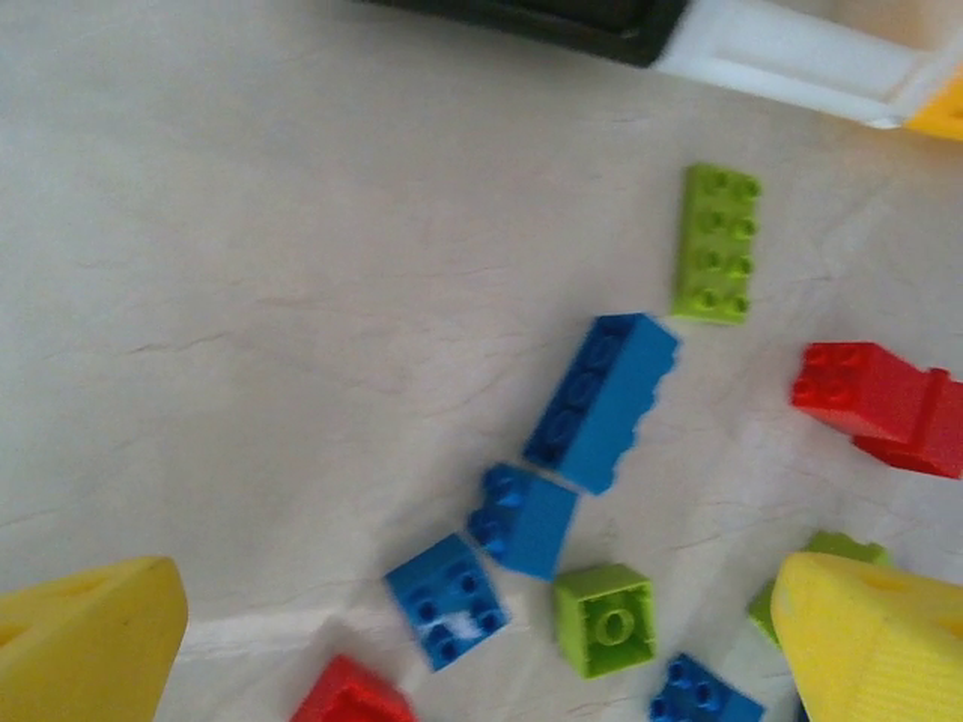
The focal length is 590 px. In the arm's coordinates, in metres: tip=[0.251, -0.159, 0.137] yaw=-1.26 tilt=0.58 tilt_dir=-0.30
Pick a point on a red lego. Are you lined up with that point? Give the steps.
Red lego: at (861, 390)
Where the gripper would land: (353, 469)
Gap right in the picture ≈ 0.201 m
Gap up in the picture ≈ 0.026 m
Picture right, in the arm's axes = (cos(yaw), sin(yaw)) = (cos(-1.26), sin(-1.26)) = (0.306, -0.952)
Picture up, in the arm's axes = (-sin(yaw), cos(yaw)) = (0.952, 0.306)
Move = gap right * picture right + gap up * picture up = 0.201 * (0.306, -0.952) + 0.026 * (0.952, 0.306) = (0.086, -0.183) m
Goal = tip + move = (0.251, -0.159) + (0.086, -0.183) = (0.337, -0.342) m
Distance to move = sqrt(0.086^2 + (-0.183)^2) = 0.202 m
Lined up (within 0.02 m)? 0.202 >= 0.02, so no
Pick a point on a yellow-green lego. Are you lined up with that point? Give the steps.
Yellow-green lego: at (719, 226)
Where the gripper would land: (353, 469)
Gap right in the picture ≈ 0.144 m
Gap up in the picture ≈ 0.092 m
Picture right, in the arm's axes = (cos(yaw), sin(yaw)) = (cos(-1.26), sin(-1.26)) = (0.306, -0.952)
Picture up, in the arm's axes = (-sin(yaw), cos(yaw)) = (0.952, 0.306)
Move = gap right * picture right + gap up * picture up = 0.144 * (0.306, -0.952) + 0.092 * (0.952, 0.306) = (0.132, -0.109) m
Goal = tip + move = (0.251, -0.159) + (0.132, -0.109) = (0.383, -0.268) m
Distance to move = sqrt(0.132^2 + (-0.109)^2) = 0.171 m
Lined up (within 0.02 m)? 0.171 >= 0.02, so no
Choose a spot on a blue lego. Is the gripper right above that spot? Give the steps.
Blue lego: at (580, 439)
Where the gripper would land: (353, 469)
Gap right in the picture ≈ 0.071 m
Gap up in the picture ≈ 0.011 m
Picture right, in the arm's axes = (cos(yaw), sin(yaw)) = (cos(-1.26), sin(-1.26)) = (0.306, -0.952)
Picture up, in the arm's axes = (-sin(yaw), cos(yaw)) = (0.952, 0.306)
Move = gap right * picture right + gap up * picture up = 0.071 * (0.306, -0.952) + 0.011 * (0.952, 0.306) = (0.032, -0.064) m
Goal = tip + move = (0.251, -0.159) + (0.032, -0.064) = (0.283, -0.223) m
Distance to move = sqrt(0.032^2 + (-0.064)^2) = 0.072 m
Lined up (within 0.02 m)? 0.072 >= 0.02, so no
